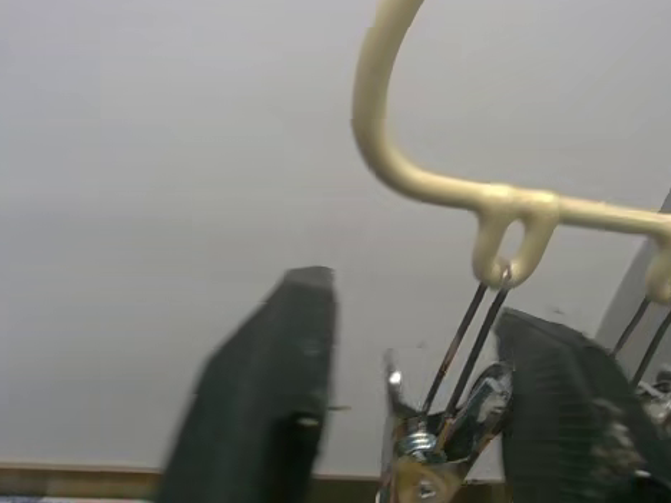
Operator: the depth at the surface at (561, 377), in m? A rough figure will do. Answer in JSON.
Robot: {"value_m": 0.08}
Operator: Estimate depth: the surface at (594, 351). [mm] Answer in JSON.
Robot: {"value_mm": 80}
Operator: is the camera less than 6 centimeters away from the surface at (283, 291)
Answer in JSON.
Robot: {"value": false}
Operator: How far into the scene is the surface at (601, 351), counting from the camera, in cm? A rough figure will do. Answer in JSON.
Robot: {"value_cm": 8}
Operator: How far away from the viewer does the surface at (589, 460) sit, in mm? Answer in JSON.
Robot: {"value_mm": 65}
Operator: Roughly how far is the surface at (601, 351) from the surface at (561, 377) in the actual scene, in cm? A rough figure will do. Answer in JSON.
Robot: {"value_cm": 1}
